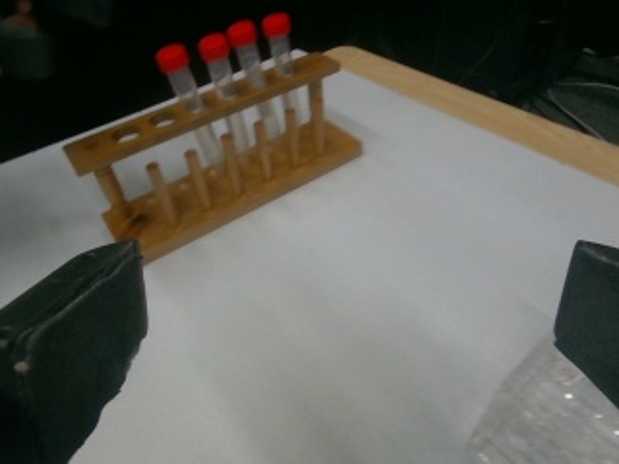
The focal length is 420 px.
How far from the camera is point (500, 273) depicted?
0.31 metres

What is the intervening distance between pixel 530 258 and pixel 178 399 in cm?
26.6

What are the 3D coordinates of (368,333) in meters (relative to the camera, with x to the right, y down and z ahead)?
(0.039, 0.067, 0.279)

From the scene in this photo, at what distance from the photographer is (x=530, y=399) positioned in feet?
0.59

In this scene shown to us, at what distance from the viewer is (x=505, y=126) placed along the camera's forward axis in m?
0.48

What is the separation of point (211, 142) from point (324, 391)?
22.4 centimetres

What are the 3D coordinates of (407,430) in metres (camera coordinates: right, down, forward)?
(0.054, 0.111, 0.235)

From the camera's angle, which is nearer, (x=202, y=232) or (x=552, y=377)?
(x=552, y=377)

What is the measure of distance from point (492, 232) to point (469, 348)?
0.11 meters

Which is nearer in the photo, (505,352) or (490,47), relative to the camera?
(505,352)

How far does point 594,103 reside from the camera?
63.60 inches

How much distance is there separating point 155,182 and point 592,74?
2015mm

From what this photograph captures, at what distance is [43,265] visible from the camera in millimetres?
339

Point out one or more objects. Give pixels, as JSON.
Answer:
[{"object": "varnished wooden rack", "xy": [217, 157]}]

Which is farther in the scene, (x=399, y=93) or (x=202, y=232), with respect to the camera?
(x=399, y=93)

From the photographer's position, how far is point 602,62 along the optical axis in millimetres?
1803

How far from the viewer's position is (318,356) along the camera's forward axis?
269 millimetres

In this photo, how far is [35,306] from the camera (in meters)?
0.06
